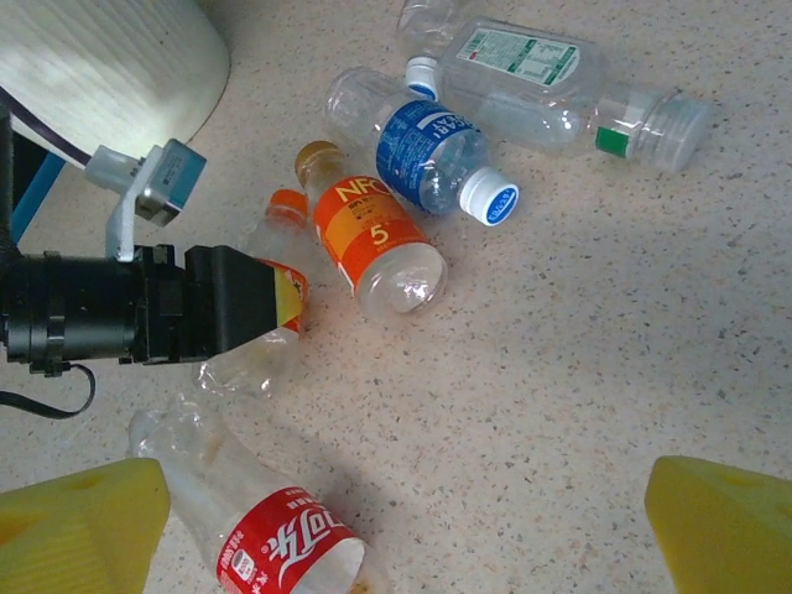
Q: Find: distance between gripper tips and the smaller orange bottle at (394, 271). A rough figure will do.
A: Roughly 20 centimetres.
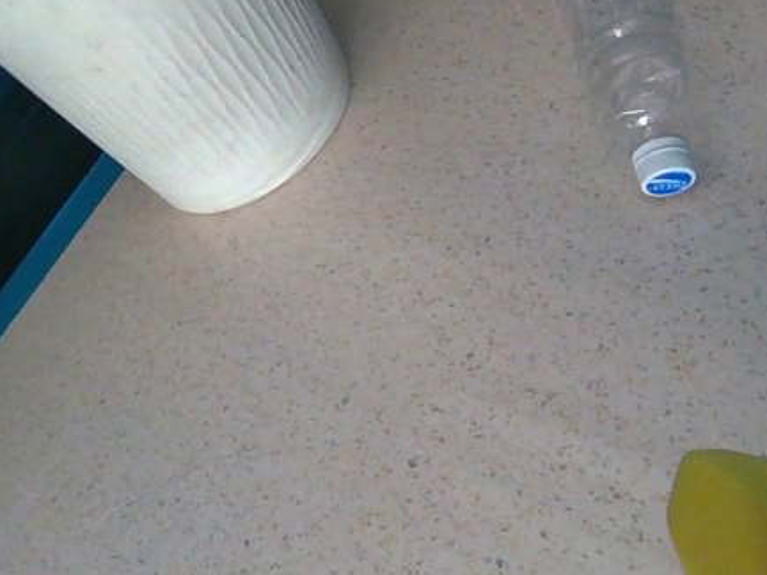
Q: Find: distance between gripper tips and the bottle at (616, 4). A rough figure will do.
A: Roughly 43 centimetres.
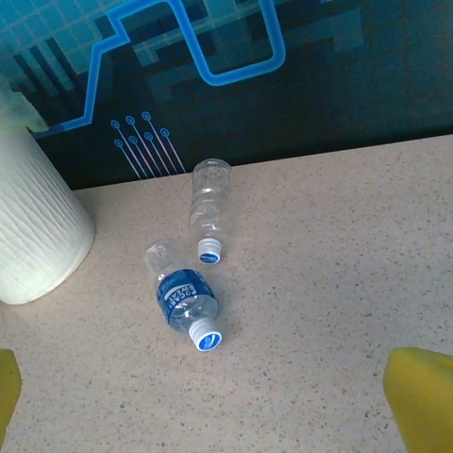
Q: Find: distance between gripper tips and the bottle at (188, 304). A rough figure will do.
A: Roughly 31 centimetres.
